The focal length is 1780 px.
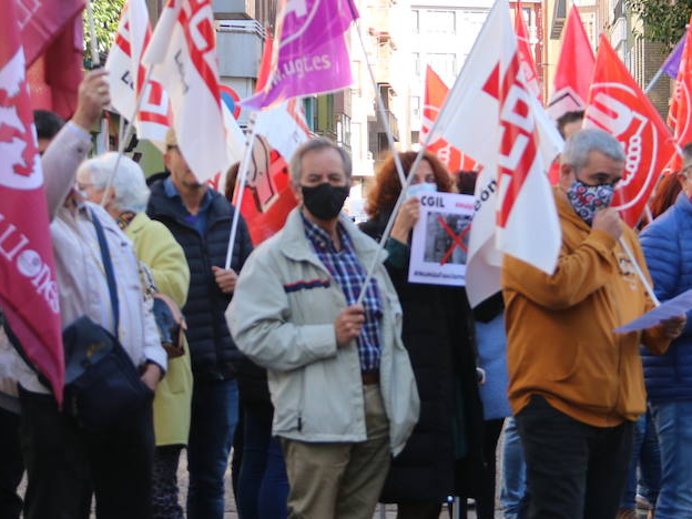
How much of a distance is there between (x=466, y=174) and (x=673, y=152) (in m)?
2.24

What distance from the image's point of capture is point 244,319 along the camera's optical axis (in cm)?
638

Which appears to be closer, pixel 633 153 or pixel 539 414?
pixel 539 414

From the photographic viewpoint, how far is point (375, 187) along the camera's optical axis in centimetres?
747

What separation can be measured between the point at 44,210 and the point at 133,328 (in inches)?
25.9

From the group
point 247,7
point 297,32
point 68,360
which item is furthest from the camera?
point 247,7

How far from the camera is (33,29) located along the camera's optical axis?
650 cm

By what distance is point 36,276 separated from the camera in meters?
5.70

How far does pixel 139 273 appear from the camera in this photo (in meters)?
6.57

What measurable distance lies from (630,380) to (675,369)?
0.52 metres

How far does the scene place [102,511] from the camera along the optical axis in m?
6.29

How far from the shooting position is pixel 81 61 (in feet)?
21.8

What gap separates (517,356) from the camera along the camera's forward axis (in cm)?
638

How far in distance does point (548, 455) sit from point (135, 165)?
2.15 meters

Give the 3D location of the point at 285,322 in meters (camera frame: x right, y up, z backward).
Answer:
(-0.21, -0.22, -6.43)

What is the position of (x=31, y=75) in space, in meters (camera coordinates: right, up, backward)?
(-1.16, 0.68, -6.79)

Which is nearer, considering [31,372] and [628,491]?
[31,372]

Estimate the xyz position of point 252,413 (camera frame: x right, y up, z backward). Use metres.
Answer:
(-0.43, -0.71, -8.27)

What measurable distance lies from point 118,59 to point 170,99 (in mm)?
1587

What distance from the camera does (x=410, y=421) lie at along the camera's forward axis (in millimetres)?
6524

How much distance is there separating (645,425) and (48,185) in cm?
445

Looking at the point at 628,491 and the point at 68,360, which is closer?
the point at 68,360

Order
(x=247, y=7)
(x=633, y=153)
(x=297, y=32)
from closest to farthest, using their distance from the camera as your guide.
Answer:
(x=297, y=32)
(x=633, y=153)
(x=247, y=7)
